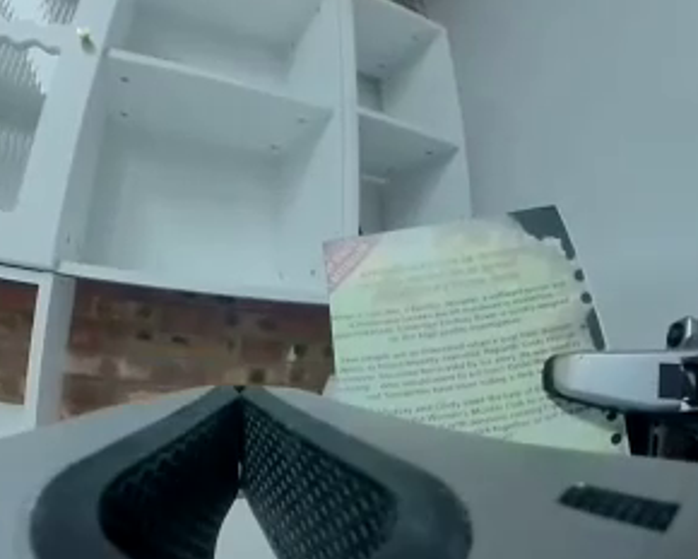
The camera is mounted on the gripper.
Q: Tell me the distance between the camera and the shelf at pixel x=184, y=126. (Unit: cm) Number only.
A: 58.8
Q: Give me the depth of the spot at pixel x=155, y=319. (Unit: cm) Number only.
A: 66.9
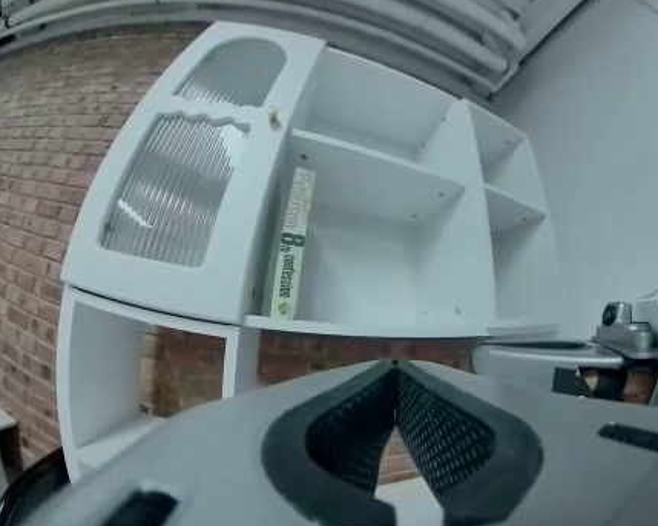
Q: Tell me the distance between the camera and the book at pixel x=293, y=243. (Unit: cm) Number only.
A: 35.9
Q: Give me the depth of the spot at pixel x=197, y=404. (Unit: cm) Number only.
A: 51.5
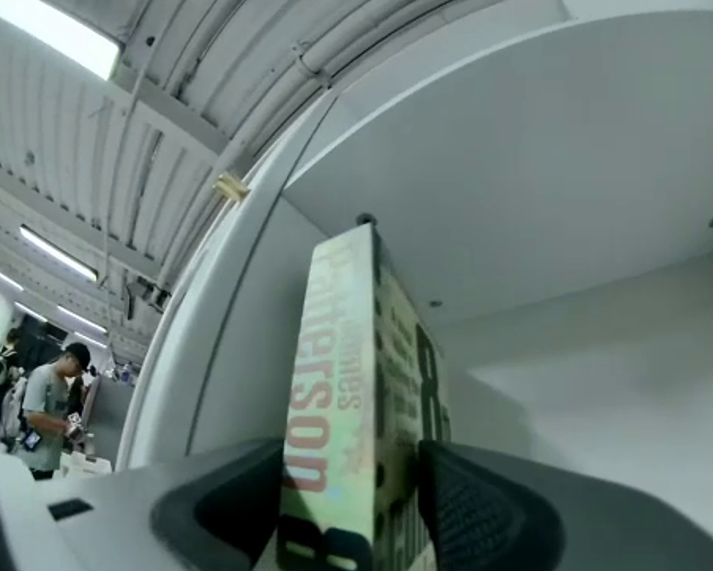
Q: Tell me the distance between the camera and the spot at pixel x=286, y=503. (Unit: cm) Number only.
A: 5.9
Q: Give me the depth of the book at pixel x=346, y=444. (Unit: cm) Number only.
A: 6.6
